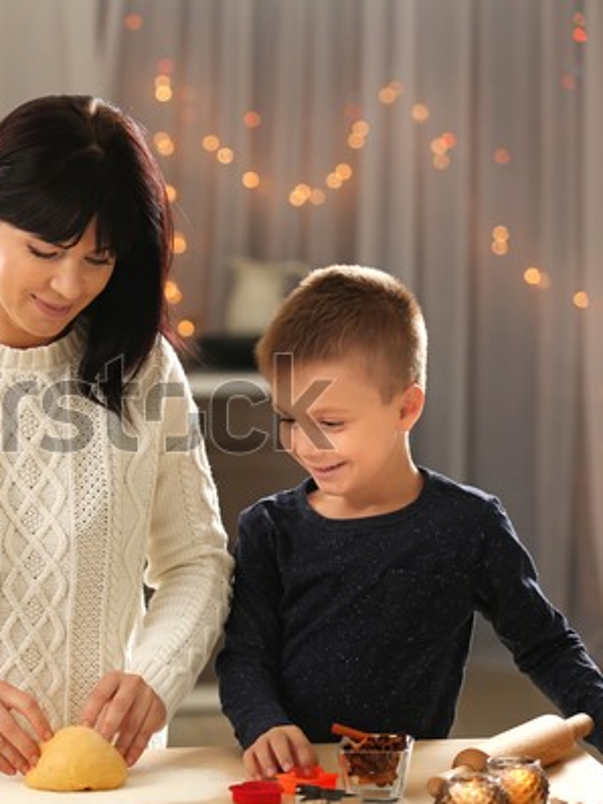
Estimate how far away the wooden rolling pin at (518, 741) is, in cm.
260.2
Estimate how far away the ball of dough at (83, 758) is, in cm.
250.8
